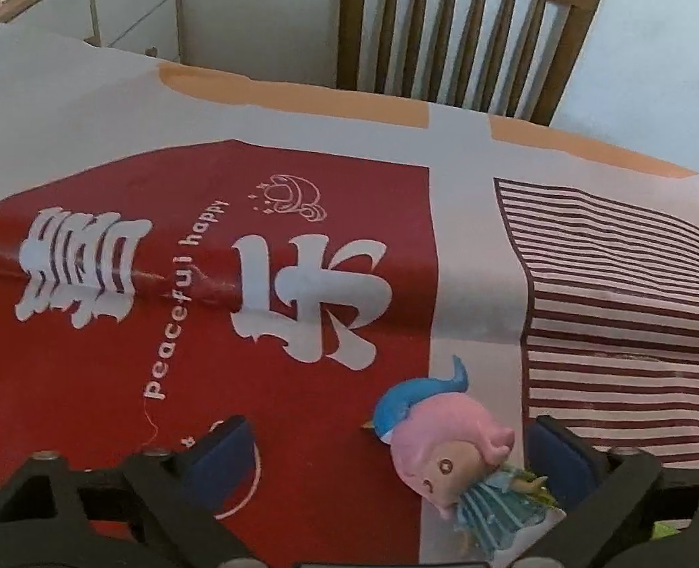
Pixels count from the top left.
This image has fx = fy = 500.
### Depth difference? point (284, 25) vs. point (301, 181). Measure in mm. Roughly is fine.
637

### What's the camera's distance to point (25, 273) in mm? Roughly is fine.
195

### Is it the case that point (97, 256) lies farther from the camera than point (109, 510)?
yep

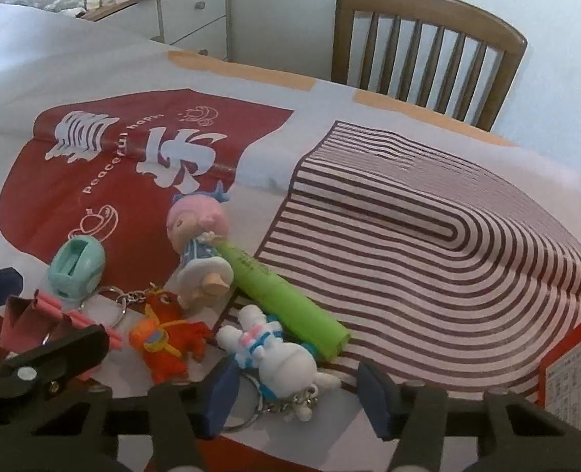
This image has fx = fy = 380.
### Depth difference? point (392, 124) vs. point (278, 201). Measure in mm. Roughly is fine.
81

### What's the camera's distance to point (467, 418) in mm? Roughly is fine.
77

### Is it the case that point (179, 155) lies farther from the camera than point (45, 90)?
nope

